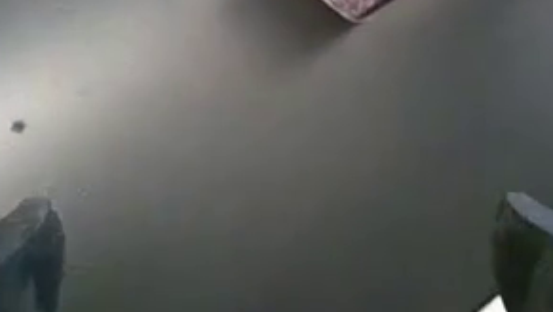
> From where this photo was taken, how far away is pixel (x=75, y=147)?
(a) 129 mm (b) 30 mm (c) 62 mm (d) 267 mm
d
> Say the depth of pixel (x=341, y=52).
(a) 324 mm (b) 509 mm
a
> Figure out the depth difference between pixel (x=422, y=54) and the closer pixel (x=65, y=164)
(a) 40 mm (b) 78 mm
b
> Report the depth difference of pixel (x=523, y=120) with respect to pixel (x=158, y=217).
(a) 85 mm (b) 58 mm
a
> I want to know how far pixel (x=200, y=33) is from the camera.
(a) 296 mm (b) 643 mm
a
